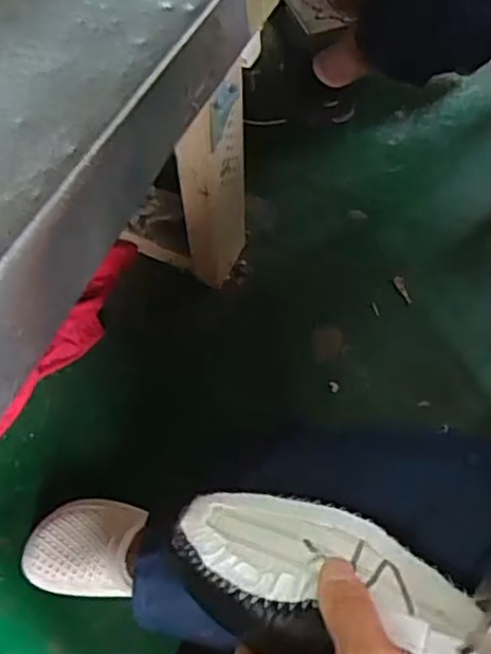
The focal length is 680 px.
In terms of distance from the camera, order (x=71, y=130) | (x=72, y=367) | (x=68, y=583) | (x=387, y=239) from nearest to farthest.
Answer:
(x=71, y=130) < (x=68, y=583) < (x=72, y=367) < (x=387, y=239)

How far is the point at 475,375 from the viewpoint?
1021 millimetres

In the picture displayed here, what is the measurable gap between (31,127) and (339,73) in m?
0.916

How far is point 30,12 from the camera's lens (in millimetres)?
370

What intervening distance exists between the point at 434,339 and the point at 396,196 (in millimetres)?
293

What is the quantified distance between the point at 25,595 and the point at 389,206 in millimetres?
815

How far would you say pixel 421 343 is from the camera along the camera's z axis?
3.440 ft

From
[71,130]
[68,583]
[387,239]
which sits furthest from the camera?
[387,239]

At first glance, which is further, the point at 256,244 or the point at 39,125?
the point at 256,244

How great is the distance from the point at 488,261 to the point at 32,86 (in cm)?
91.7

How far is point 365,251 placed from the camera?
1120 mm

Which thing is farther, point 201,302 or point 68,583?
point 201,302

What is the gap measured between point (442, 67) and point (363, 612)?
2.795 feet

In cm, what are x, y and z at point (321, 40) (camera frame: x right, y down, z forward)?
(14.0, -53.0, 121.4)

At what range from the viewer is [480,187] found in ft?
3.996

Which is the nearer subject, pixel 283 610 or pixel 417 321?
pixel 283 610

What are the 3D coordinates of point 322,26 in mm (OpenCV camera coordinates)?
(143, -559, 1220)

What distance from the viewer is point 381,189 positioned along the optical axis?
3.927 ft

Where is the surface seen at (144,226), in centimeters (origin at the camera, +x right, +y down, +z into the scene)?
(-15.3, -15.3, 102.4)

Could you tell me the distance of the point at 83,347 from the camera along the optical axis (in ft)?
3.444

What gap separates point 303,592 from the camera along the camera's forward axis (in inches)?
14.07

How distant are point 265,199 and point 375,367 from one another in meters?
0.346

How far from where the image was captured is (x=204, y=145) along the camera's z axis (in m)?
0.784
